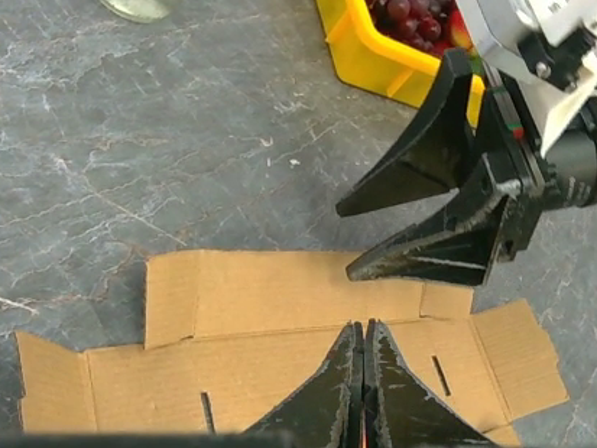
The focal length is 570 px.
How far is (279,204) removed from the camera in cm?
39.8

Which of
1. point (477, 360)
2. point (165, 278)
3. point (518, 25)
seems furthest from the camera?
point (477, 360)

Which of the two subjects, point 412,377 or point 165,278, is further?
point 165,278

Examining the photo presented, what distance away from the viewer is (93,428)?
262 mm

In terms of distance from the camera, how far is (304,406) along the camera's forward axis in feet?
0.294

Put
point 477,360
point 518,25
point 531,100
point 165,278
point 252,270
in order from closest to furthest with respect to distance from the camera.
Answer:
point 518,25 → point 531,100 → point 165,278 → point 252,270 → point 477,360

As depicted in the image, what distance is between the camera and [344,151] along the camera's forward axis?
46.9cm

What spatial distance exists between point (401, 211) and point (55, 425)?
30.2 centimetres

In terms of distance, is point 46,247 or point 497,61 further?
point 46,247

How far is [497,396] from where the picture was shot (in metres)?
0.398

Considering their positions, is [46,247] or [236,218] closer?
[46,247]

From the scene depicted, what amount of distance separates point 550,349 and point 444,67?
25.3 centimetres

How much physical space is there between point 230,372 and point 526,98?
20.5cm

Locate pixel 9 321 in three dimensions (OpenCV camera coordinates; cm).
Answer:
(-13.0, 4.5, 27.2)

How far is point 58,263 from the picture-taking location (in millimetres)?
298

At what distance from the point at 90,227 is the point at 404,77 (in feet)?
1.019

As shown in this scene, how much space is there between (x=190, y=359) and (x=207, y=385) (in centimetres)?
1.6

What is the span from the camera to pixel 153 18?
1.391 feet

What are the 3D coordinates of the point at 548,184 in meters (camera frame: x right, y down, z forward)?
(0.113, -0.018, 0.246)

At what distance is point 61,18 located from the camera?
15.31 inches

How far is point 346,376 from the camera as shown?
103mm

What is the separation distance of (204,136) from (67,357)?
0.589 ft

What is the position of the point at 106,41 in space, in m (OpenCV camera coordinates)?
(-0.124, -0.119, 0.398)
